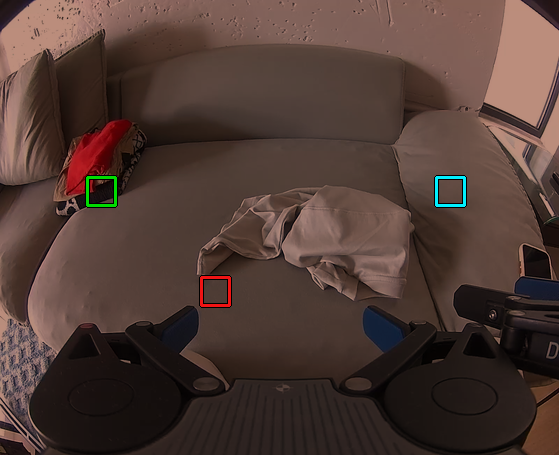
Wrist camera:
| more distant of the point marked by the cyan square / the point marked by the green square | point marked by the green square |
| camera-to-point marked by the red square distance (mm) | 352 |
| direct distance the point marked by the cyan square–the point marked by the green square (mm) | 762 |
